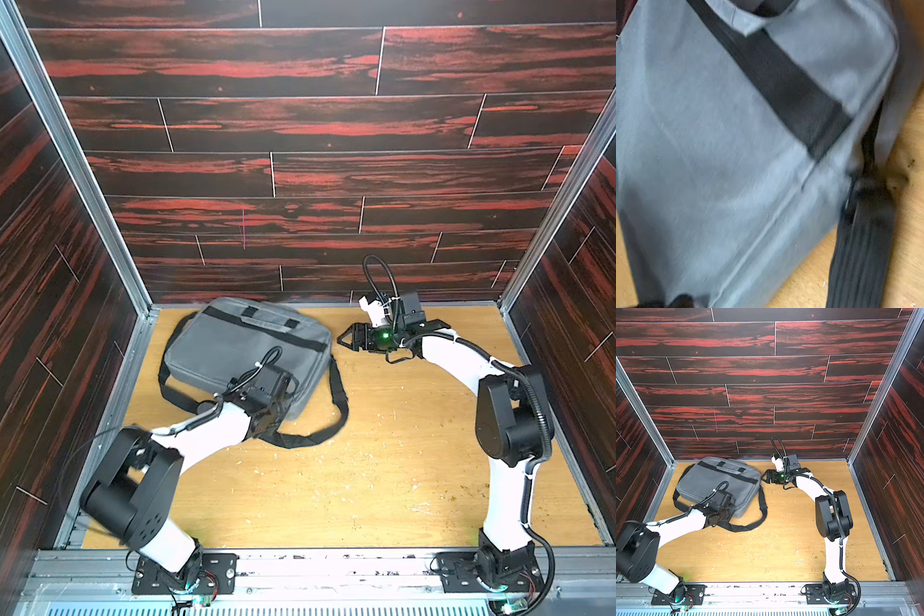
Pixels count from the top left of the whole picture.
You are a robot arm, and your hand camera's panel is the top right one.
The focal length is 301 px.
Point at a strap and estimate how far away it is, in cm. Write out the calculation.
Pixel: (860, 267)
Edge pixels: (834, 255), (888, 265)
Span in the image = √((888 - 834)² + (265 - 255)²) = 55 px
Actual span ≈ 3.6 cm
Depth = focal length · actual span / span in the image = 301 · 3.6 / 55 = 19.7 cm
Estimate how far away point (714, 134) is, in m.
0.24
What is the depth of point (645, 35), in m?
0.35
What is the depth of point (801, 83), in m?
0.20
